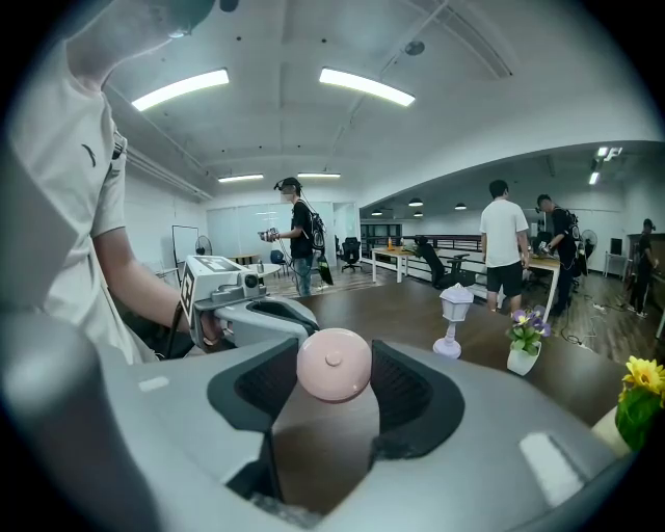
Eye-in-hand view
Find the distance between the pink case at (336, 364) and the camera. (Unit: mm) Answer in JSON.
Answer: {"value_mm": 91}
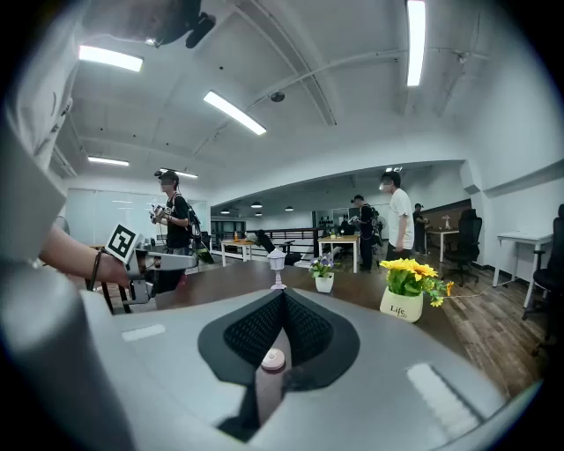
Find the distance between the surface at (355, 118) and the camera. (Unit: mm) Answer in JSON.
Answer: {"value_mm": 2378}
